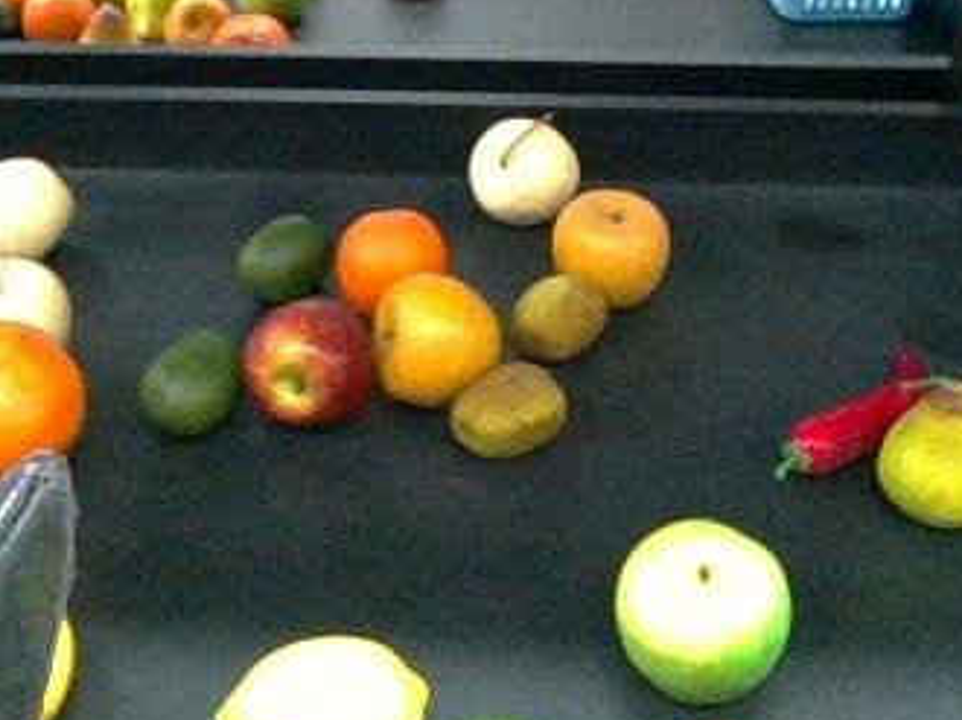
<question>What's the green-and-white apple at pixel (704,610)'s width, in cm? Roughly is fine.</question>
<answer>It's about 8 cm across.</answer>
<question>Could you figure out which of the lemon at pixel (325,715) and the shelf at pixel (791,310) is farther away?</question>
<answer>The more distant is the shelf.</answer>
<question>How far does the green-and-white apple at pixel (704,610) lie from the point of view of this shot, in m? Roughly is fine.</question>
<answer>Estimated at 0.54 m.</answer>
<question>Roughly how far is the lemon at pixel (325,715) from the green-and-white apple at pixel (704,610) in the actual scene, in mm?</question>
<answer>Somewhere around 179 mm.</answer>
